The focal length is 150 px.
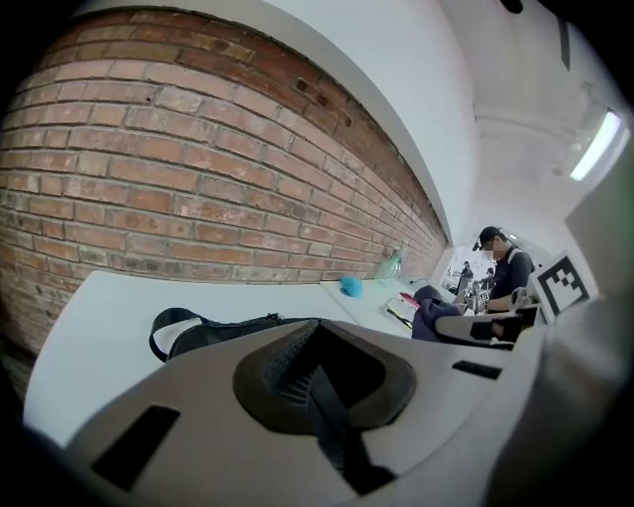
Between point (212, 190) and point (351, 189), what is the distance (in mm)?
461

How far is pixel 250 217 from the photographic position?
38.9cm

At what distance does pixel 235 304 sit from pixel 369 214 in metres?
0.635

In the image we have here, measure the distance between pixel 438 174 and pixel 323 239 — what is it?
2.426 ft

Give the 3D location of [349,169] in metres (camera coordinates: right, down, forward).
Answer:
(0.118, -0.293, 0.498)

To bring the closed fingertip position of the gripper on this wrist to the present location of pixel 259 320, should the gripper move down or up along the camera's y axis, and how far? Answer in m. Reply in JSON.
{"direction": "down", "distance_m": 0.067}

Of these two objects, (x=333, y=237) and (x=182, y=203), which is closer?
(x=182, y=203)

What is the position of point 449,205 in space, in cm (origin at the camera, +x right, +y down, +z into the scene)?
(108.0, -36.6, 95.2)

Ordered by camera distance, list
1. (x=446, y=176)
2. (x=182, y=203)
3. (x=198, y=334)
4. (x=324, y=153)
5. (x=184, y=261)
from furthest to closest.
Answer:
(x=446, y=176) → (x=324, y=153) → (x=184, y=261) → (x=182, y=203) → (x=198, y=334)

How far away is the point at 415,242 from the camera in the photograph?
3.816ft

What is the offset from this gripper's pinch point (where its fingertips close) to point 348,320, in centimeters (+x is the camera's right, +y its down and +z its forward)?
(10.1, 18.9, 37.0)

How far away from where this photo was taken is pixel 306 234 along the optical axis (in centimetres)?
51.7

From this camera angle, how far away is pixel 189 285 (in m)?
0.343

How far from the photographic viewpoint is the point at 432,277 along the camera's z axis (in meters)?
2.498

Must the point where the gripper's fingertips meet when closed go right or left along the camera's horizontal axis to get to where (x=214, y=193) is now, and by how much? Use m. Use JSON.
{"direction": "left", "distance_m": 0.260}

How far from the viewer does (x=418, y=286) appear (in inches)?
46.35

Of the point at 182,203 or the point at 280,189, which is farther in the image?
the point at 280,189

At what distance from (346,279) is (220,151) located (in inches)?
25.89

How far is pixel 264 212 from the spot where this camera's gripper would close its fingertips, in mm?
372

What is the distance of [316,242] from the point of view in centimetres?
55.7

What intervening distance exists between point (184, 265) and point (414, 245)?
149.2 centimetres

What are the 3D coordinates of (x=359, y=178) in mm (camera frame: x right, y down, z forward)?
(166, -281, 540)

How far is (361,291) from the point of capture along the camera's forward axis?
2.091 ft

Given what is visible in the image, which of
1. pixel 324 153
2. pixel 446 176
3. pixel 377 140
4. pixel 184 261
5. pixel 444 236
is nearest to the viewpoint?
pixel 184 261

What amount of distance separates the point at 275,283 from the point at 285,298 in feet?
0.254

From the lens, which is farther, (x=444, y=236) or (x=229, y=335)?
(x=444, y=236)

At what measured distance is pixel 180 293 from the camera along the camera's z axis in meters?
0.305
